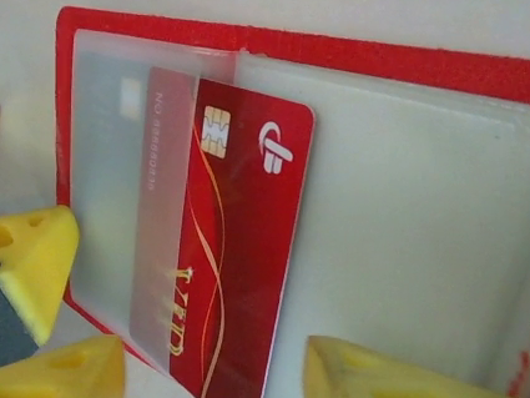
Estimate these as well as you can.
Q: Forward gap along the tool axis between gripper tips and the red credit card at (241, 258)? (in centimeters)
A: Something like 3.2 cm.
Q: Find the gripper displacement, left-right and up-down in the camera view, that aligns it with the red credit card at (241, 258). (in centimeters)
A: Move 0.7 cm to the right and 0.1 cm up.
